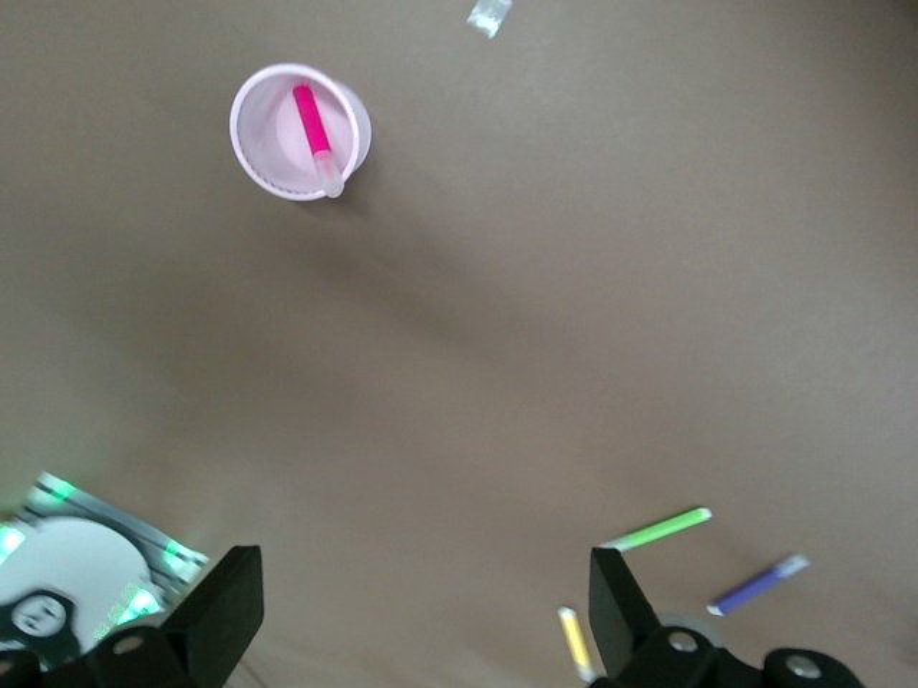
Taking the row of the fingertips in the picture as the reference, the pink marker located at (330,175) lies above it.
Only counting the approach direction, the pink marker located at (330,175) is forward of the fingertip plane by 24.2 cm.
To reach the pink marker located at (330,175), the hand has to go left.
